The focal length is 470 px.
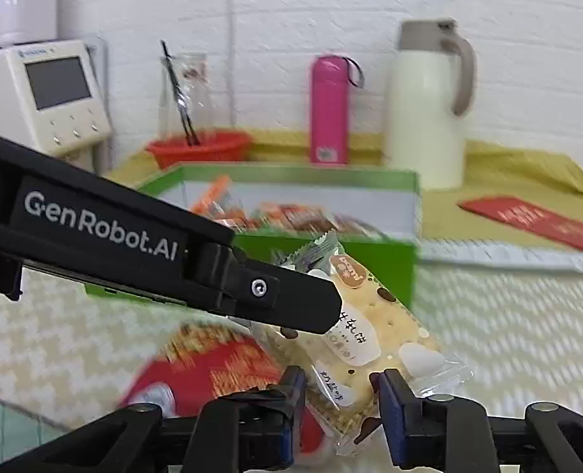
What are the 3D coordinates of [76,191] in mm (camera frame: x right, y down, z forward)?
(-42, -9, 85)

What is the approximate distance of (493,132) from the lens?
737 millimetres

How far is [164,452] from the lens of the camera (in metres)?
0.084

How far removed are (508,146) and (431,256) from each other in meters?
0.411

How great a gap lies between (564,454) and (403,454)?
33 millimetres

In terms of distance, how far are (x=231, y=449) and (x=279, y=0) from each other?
0.827 m

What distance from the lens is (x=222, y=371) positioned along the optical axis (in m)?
0.267

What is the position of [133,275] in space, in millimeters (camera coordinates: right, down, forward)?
(-32, 8, 93)

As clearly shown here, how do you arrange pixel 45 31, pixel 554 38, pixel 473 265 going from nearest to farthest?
pixel 473 265 < pixel 554 38 < pixel 45 31

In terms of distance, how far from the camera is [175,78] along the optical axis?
2.369ft

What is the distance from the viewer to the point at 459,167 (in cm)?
68.6

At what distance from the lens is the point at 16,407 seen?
0.822 feet

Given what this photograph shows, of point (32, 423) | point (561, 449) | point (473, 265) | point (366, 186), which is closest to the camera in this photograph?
point (561, 449)

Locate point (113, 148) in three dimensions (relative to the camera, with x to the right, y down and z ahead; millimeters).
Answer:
(-386, -190, 964)

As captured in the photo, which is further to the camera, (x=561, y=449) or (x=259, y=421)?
(x=259, y=421)

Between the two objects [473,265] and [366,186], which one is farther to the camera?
[366,186]

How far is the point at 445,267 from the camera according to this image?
0.422 metres

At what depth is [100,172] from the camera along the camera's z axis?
0.978 m

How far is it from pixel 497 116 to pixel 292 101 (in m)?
0.356

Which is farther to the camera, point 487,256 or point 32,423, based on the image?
point 487,256

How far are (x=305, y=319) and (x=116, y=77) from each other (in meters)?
0.931

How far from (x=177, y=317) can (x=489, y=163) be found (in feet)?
1.920

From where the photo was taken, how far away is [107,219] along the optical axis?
9.1 cm
